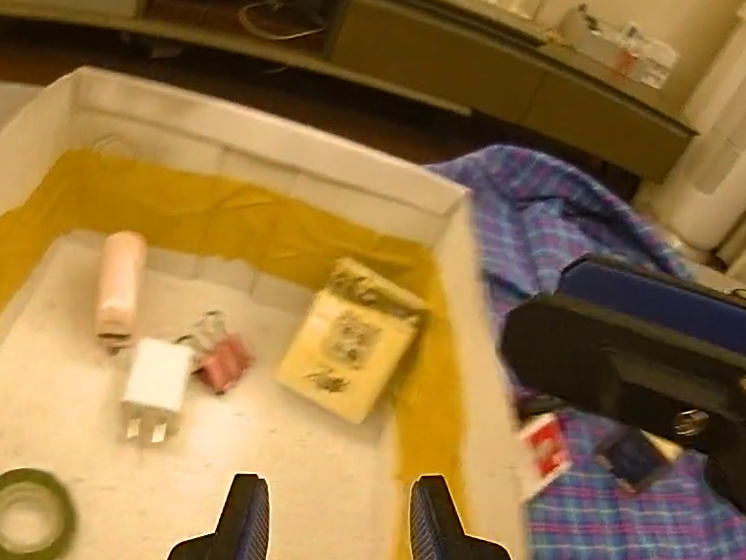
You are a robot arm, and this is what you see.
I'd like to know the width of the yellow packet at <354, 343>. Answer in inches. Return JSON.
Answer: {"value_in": 2.3}
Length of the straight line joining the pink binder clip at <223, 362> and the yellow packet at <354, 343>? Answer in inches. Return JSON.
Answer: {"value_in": 2.8}
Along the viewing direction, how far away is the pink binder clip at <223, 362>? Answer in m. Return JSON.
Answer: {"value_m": 0.317}
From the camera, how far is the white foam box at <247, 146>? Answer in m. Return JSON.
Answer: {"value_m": 0.292}
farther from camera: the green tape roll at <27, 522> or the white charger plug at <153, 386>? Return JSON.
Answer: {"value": "white charger plug"}
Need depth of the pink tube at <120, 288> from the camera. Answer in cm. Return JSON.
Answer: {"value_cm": 29.6}
